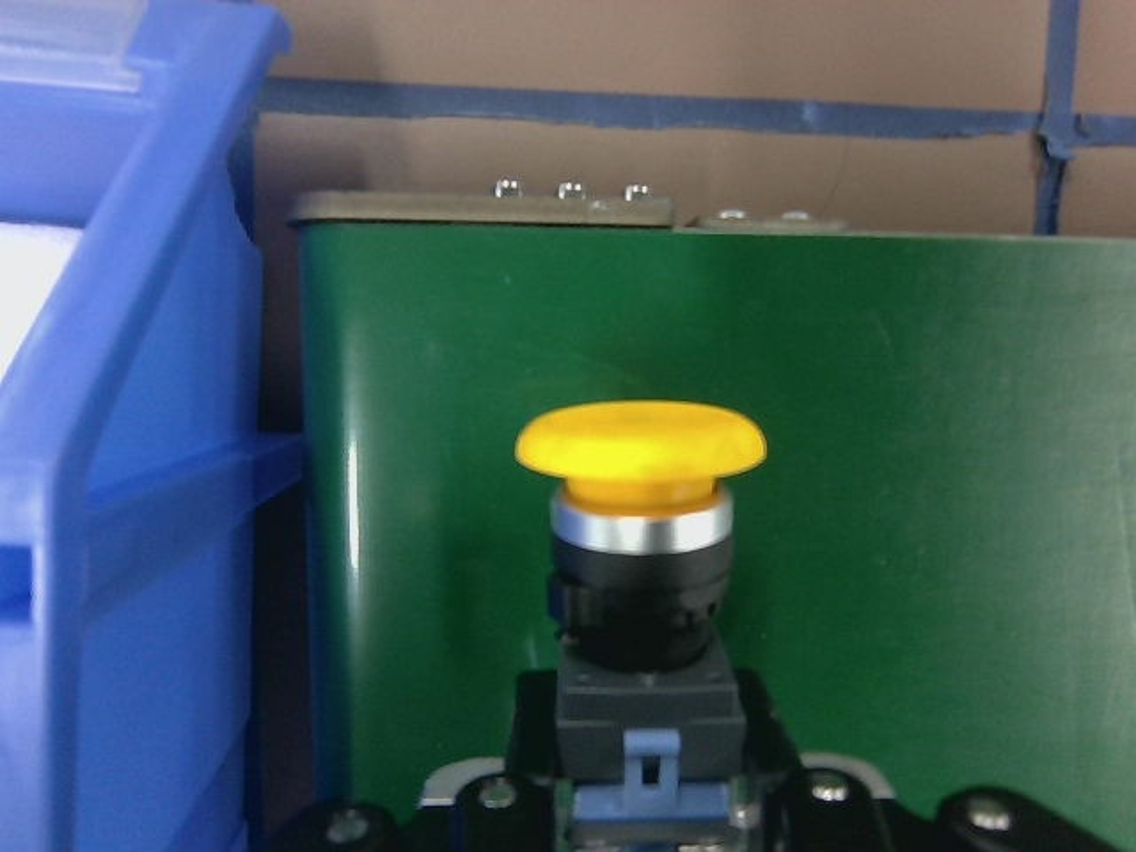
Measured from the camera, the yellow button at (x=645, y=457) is 12.1 cm away.
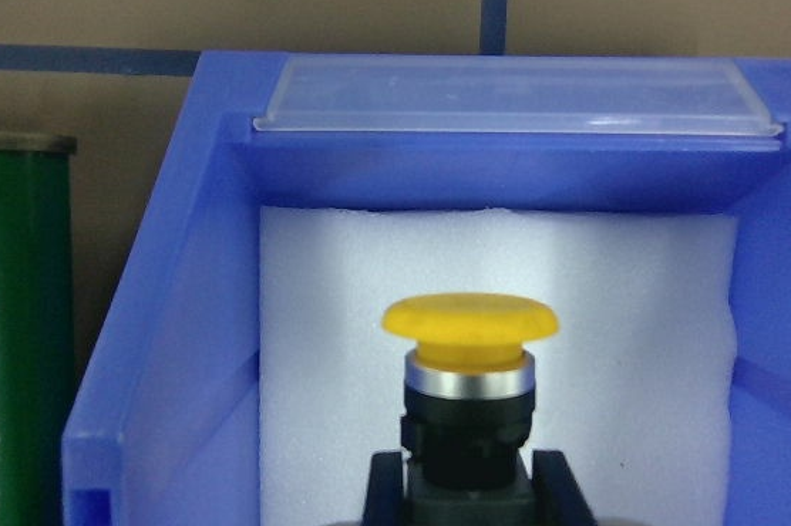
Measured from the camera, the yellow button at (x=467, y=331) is 14.4 cm away.
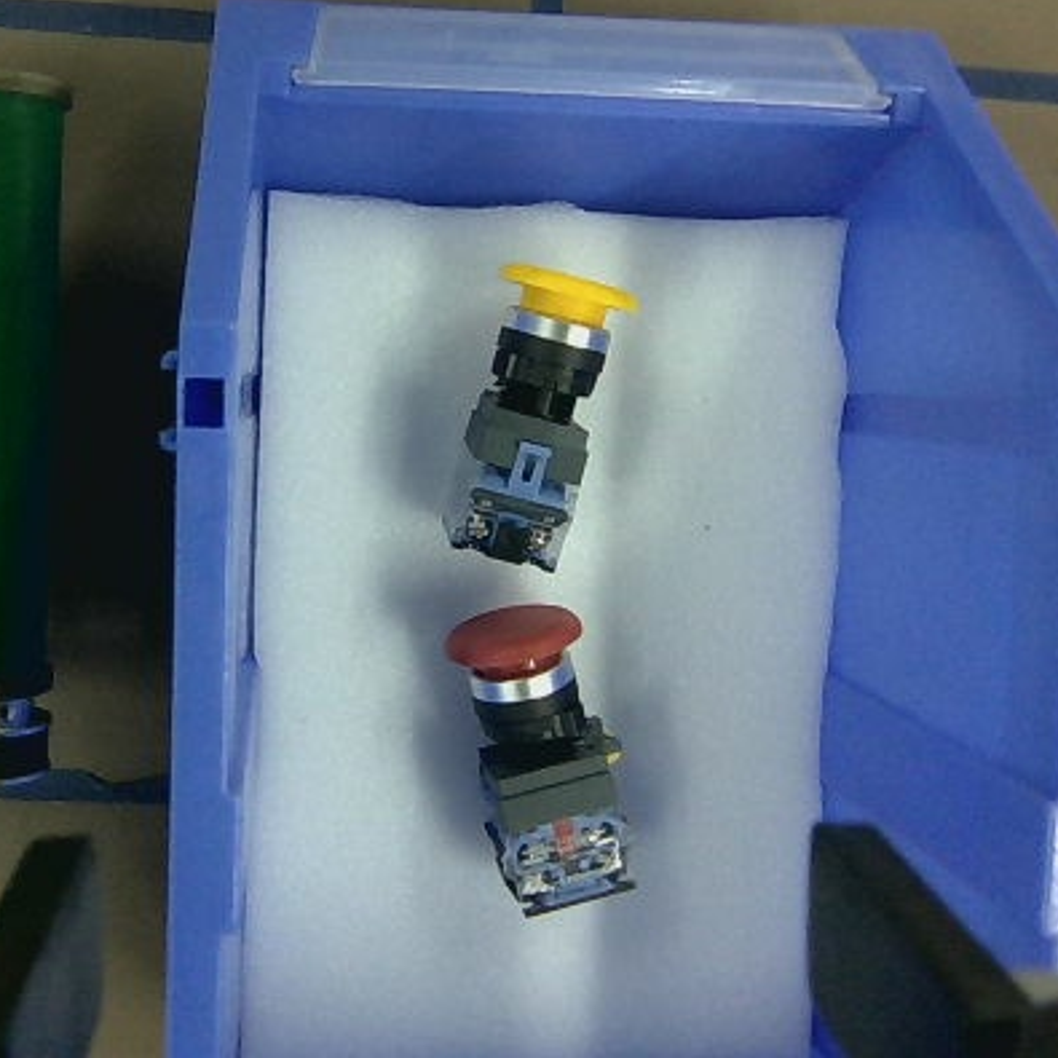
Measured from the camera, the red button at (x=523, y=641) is 33.8 cm away.
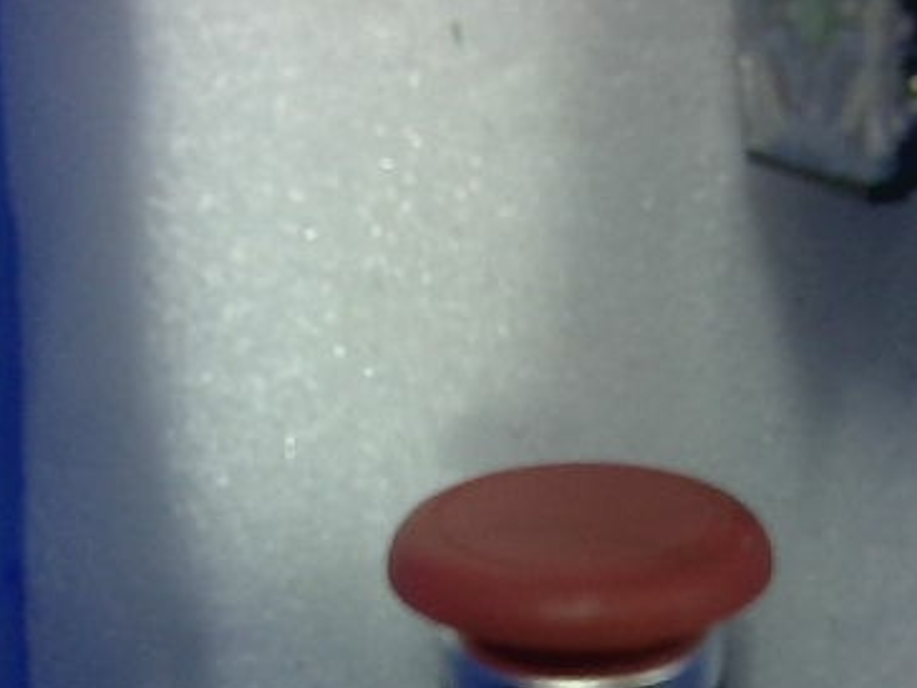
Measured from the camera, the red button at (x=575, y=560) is 11.9 cm away.
